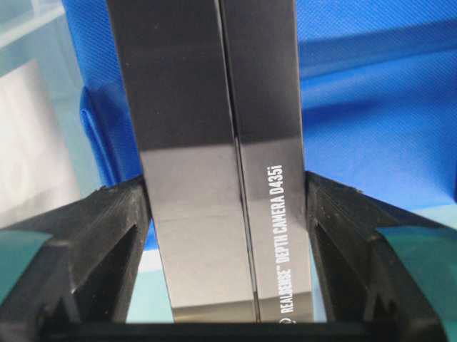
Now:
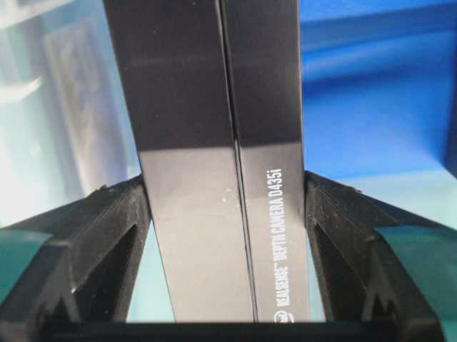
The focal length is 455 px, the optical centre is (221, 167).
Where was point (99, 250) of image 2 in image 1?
on the gripper
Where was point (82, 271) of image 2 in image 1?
on the gripper
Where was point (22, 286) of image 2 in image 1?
on the gripper
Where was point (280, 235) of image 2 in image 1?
moved
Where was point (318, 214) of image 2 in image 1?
on the gripper
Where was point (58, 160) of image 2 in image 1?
hidden
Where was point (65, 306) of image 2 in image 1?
on the gripper
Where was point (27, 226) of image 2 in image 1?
on the gripper
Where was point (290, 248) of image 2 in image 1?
moved
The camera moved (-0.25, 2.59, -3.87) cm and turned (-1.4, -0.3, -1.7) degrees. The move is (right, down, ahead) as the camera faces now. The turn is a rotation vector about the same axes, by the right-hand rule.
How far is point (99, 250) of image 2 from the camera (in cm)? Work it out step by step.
Match in image 1: it moves with the camera, so can't triangulate
Depth by eye ≈ 11.5 cm
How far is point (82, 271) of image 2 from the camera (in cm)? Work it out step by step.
Match in image 1: it moves with the camera, so can't triangulate
Depth by eye ≈ 10.5 cm
